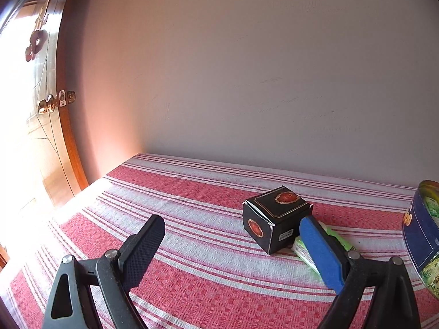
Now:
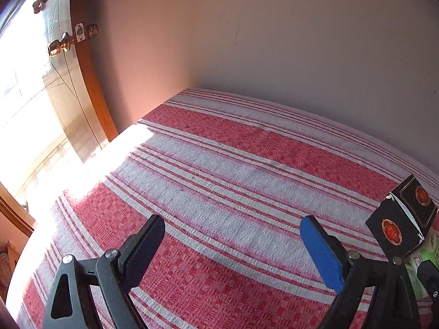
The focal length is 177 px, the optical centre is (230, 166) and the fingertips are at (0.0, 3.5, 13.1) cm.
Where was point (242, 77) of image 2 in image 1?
[174, 143]
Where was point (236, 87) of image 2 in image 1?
[172, 151]
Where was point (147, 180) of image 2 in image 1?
[116, 216]
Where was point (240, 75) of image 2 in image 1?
[173, 141]
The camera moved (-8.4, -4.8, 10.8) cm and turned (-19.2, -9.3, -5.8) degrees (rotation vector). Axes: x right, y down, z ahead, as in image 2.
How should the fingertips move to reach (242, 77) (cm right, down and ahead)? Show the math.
In image 1: (174, 143)
Lens distortion: too large to triangulate
Depth ≈ 30.0 cm
Right of the camera ≈ 2.2 cm
Down from the camera ≈ -16.6 cm
From the fingertips = (right, down, depth) − fingertips = (2.2, -16.6, 30.0) − (0.0, 3.5, 13.1) = (2.2, -20.1, 16.9) cm
Would the fingertips close on that exact spot? no
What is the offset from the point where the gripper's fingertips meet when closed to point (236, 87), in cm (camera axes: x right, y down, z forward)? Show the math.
In image 1: (172, 151)
Lens distortion: too large to triangulate
Depth ≈ 32.0 cm
Right of the camera ≈ 1.1 cm
Down from the camera ≈ -15.5 cm
From the fingertips = (right, down, depth) − fingertips = (1.1, -15.5, 32.0) − (0.0, 3.5, 13.1) = (1.1, -19.0, 18.9) cm
Would the fingertips close on that exact spot? no
